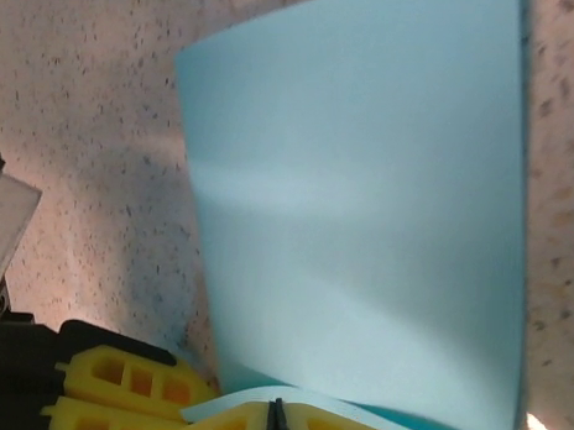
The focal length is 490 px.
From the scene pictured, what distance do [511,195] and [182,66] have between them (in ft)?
0.37

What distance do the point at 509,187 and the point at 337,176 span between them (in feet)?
0.14

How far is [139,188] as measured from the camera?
19.0 centimetres

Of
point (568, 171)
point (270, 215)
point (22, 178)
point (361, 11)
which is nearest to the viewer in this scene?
point (568, 171)

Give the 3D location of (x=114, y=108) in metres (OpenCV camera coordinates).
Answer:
(-0.070, -0.043, 0.197)

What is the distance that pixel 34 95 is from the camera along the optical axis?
258 mm

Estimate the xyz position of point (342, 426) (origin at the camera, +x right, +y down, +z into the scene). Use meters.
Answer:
(0.009, 0.034, 0.075)

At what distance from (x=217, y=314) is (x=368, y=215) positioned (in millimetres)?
72

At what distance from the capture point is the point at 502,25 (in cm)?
9.1

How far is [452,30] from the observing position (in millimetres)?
98

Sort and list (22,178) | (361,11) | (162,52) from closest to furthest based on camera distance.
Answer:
(361,11) < (162,52) < (22,178)

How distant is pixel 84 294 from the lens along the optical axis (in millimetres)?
241

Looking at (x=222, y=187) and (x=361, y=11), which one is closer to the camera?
(x=361, y=11)

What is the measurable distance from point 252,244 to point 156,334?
2.99 inches

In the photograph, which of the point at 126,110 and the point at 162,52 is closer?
the point at 162,52

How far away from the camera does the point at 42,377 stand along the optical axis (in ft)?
0.44

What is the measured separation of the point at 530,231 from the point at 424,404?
0.05 m

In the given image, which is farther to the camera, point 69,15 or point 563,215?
point 69,15

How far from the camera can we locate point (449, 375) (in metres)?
0.10

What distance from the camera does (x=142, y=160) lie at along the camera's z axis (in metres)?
0.18

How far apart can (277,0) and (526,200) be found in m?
0.08

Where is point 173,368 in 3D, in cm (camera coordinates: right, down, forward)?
(-3.9, 5.3, 16.1)

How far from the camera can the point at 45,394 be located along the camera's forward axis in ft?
0.44
